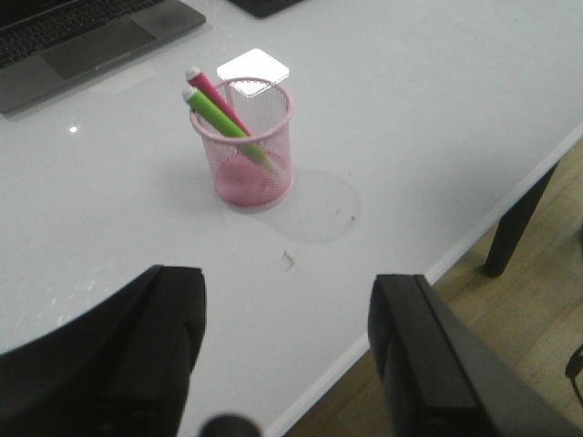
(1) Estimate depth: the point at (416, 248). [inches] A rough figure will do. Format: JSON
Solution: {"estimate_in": 16}
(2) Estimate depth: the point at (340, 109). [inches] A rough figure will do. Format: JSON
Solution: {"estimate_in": 21}
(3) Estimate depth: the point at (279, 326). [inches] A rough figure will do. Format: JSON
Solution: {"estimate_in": 14}
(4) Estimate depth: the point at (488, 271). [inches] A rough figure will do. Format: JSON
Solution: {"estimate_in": 47}
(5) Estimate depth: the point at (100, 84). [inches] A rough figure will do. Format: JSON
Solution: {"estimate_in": 23}
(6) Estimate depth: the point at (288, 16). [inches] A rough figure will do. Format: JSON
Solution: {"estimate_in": 26}
